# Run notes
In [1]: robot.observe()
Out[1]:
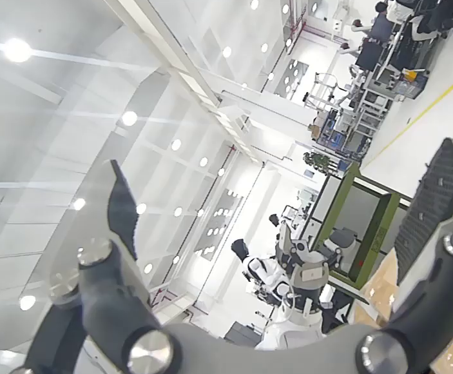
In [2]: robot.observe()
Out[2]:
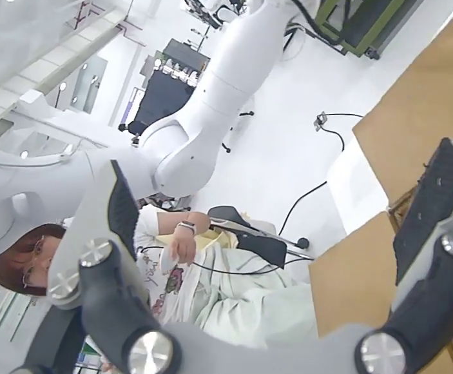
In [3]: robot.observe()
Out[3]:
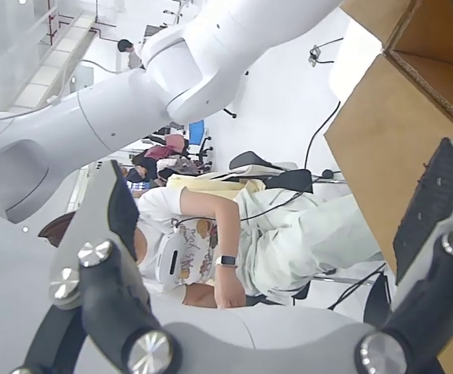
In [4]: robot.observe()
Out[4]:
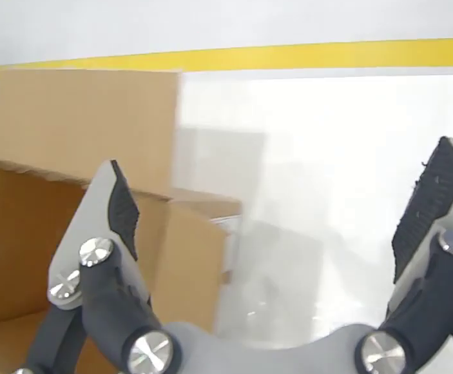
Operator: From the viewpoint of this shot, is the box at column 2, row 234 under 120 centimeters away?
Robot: yes
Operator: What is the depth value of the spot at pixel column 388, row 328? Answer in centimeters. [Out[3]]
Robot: about 6 centimeters
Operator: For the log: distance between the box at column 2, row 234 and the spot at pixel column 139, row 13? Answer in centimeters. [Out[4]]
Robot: about 137 centimeters
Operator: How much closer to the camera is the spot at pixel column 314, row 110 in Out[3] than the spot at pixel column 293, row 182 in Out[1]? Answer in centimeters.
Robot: 518 centimeters
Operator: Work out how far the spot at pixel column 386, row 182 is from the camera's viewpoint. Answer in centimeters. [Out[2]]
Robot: about 31 centimeters
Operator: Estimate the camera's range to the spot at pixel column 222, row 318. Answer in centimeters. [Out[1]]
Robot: about 676 centimeters
